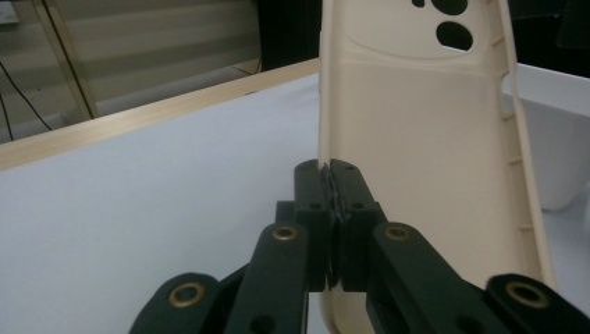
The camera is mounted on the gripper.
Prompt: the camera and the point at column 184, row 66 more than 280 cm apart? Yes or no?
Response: no

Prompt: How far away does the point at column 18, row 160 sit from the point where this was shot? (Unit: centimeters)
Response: Close to 32.8 cm.

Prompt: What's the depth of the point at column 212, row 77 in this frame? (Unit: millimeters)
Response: 1664 mm.

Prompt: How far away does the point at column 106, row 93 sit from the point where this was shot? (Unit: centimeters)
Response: Approximately 132.5 cm.

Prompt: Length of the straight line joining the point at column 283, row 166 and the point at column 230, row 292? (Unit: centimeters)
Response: Roughly 25.1 cm in a straight line.

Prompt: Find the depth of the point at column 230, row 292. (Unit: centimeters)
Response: 6.3 cm or so.

